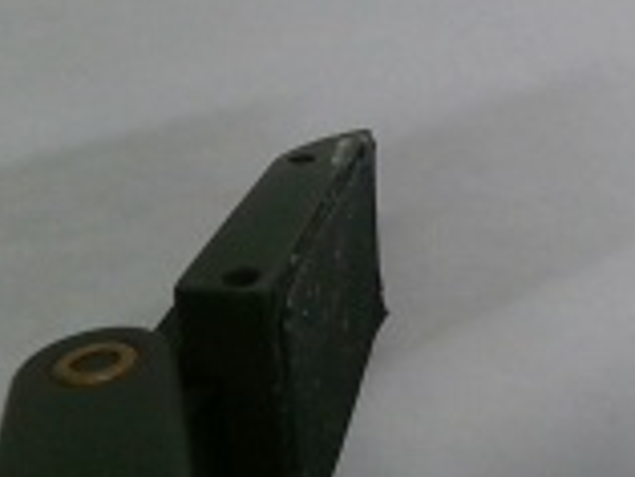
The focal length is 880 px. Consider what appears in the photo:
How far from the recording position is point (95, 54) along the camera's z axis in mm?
131

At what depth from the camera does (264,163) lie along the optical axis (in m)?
0.130

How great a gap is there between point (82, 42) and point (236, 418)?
0.240 feet

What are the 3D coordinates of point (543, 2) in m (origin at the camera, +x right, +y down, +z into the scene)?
(0.039, -0.041, 0.145)

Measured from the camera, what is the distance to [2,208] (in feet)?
0.408

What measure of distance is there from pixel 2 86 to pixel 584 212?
3.36 inches

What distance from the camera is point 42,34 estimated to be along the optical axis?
0.130 m

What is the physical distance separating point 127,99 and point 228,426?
0.066m

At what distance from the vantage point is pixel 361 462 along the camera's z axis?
0.123m

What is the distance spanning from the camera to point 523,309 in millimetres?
131

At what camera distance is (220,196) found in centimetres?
12.8

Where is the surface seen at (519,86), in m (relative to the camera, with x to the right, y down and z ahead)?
(0.033, -0.025, 0.140)

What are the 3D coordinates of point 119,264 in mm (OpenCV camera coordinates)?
(-25, 3, 124)

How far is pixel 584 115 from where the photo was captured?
140 millimetres

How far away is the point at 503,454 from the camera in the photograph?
0.125 metres
